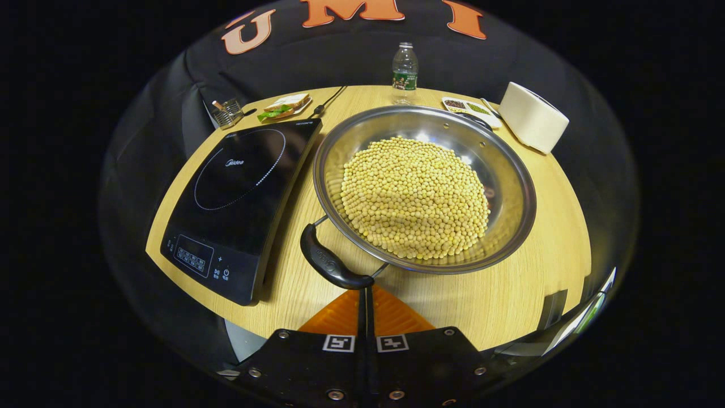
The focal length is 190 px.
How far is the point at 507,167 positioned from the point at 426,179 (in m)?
0.13

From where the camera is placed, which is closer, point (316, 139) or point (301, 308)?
point (301, 308)

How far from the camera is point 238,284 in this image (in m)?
0.14

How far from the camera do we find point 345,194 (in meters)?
0.22

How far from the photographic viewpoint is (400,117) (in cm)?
24.6

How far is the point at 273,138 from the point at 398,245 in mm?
277

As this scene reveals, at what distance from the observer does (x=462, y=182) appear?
0.23 m

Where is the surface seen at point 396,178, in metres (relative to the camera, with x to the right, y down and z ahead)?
(0.044, -0.046, 0.238)

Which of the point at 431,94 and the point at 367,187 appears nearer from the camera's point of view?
the point at 367,187

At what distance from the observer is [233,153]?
258mm

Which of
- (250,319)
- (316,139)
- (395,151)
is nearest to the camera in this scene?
(250,319)

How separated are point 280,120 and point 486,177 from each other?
47.9 cm

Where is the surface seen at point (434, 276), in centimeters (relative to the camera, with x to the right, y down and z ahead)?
(8.0, 8.6, 17.9)

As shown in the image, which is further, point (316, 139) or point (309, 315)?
point (316, 139)

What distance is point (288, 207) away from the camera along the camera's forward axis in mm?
245

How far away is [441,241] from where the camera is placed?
0.19 metres

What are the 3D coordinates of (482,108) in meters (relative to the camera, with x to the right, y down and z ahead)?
(0.347, -0.330, 0.365)

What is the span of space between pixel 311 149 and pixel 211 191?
0.642 feet

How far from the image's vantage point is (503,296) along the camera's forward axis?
14.9cm

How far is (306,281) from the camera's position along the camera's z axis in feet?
0.61

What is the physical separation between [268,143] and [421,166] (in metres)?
0.25

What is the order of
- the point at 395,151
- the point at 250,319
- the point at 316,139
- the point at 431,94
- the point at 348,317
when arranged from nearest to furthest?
1. the point at 348,317
2. the point at 250,319
3. the point at 395,151
4. the point at 316,139
5. the point at 431,94

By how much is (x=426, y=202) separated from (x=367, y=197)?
74 millimetres
